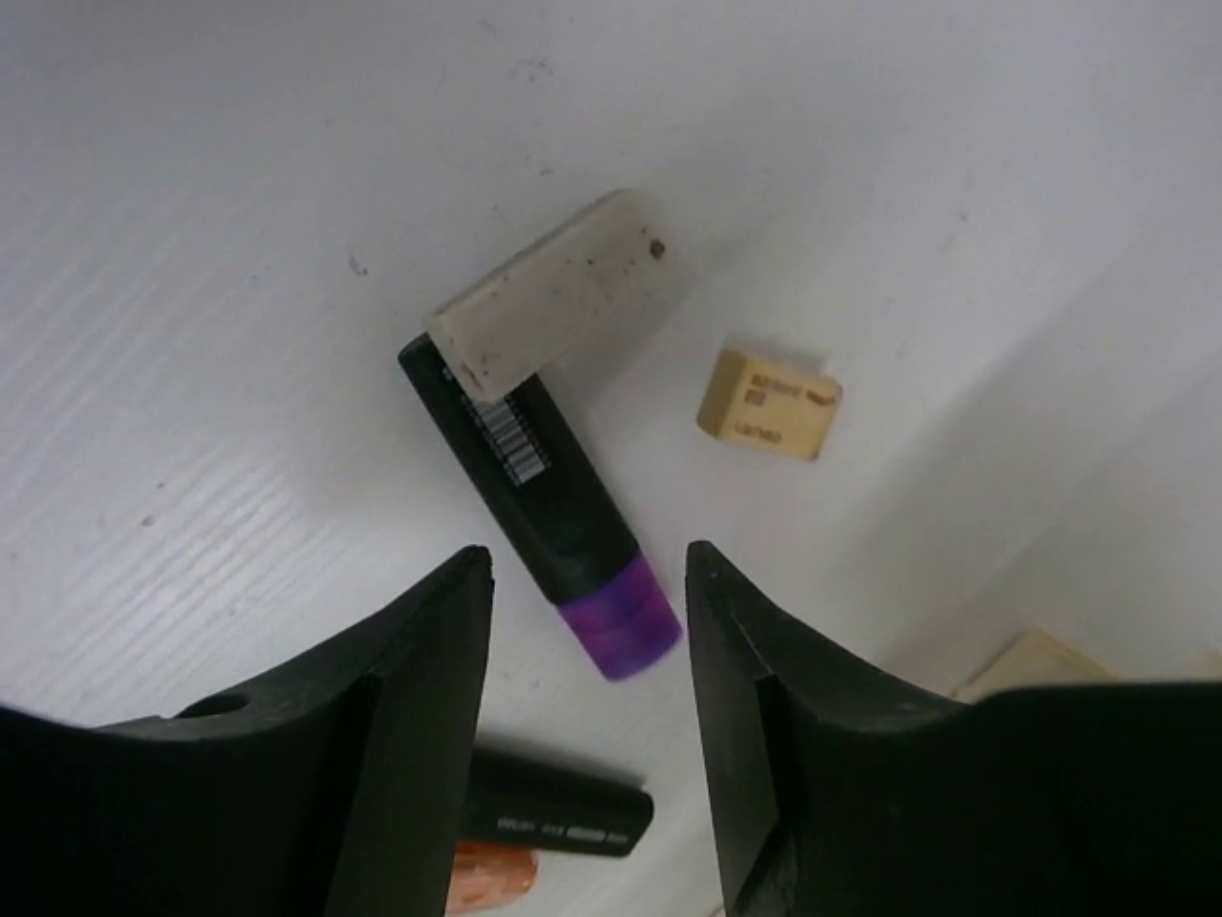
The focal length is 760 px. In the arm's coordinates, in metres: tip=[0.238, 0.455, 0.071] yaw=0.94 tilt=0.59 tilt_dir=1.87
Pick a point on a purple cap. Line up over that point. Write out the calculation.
Purple cap: at (621, 616)
Where the gripper would land: (542, 498)
Gap right in the picture ≈ 0.019 m
Gap up in the picture ≈ -0.036 m
Picture right, in the arm's axes = (cos(yaw), sin(yaw)) = (cos(0.94), sin(0.94)) = (0.590, 0.808)
Picture up, in the arm's axes = (-sin(yaw), cos(yaw)) = (-0.808, 0.590)
Move = gap right × picture right + gap up × picture up = 0.019 × (0.590, 0.808) + (-0.036) × (-0.808, 0.590) = (0.040, -0.006) m
Target = tip + move = (0.238, 0.455) + (0.040, -0.006) = (0.278, 0.449) m
Length of the move = √(0.040² + (-0.006)²) = 0.040 m
Lined up already (within 0.02 m)? 0.040 ≥ 0.02, so no
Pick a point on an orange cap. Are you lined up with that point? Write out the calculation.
Orange cap: at (493, 875)
Where the gripper would land: (542, 498)
Gap right in the picture ≈ -0.021 m
Gap up in the picture ≈ -0.122 m
Picture right, in the arm's axes = (cos(yaw), sin(yaw)) = (cos(0.94), sin(0.94)) = (0.590, 0.808)
Picture up, in the arm's axes = (-sin(yaw), cos(yaw)) = (-0.808, 0.590)
Move = gap right × picture right + gap up × picture up = -0.021 × (0.590, 0.808) + (-0.122) × (-0.808, 0.590) = (0.086, -0.089) m
Target = tip + move = (0.238, 0.455) + (0.086, -0.089) = (0.324, 0.366) m
Length of the move = √(0.086² + (-0.089)²) = 0.124 m
Lined up (within 0.02 m)? 0.124 ≥ 0.02, so no
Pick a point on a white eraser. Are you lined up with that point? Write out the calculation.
White eraser: at (554, 287)
Where the gripper would land: (542, 498)
Gap right in the picture ≈ 0.005 m
Gap up in the picture ≈ 0.049 m
Picture right, in the arm's axes = (cos(yaw), sin(yaw)) = (cos(0.94), sin(0.94)) = (0.590, 0.808)
Picture up, in the arm's axes = (-sin(yaw), cos(yaw)) = (-0.808, 0.590)
Move = gap right × picture right + gap up × picture up = 0.005 × (0.590, 0.808) + 0.049 × (-0.808, 0.590) = (-0.037, 0.033) m
Target = tip + move = (0.238, 0.455) + (-0.037, 0.033) = (0.201, 0.488) m
Length of the move = √((-0.037)² + 0.033²) = 0.050 m
Lined up (within 0.02 m)? 0.050 ≥ 0.02, so no
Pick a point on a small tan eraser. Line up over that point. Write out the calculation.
Small tan eraser: at (768, 405)
Where the gripper would land: (542, 498)
Gap right in the picture ≈ 0.061 m
Gap up in the picture ≈ 0.013 m
Picture right, in the arm's axes = (cos(yaw), sin(yaw)) = (cos(0.94), sin(0.94)) = (0.590, 0.808)
Picture up, in the arm's axes = (-sin(yaw), cos(yaw)) = (-0.808, 0.590)
Move = gap right × picture right + gap up × picture up = 0.061 × (0.590, 0.808) + 0.013 × (-0.808, 0.590) = (0.025, 0.057) m
Target = tip + move = (0.238, 0.455) + (0.025, 0.057) = (0.263, 0.512) m
Length of the move = √(0.025² + 0.057²) = 0.062 m
Lined up already (within 0.02 m)? 0.062 ≥ 0.02, so no
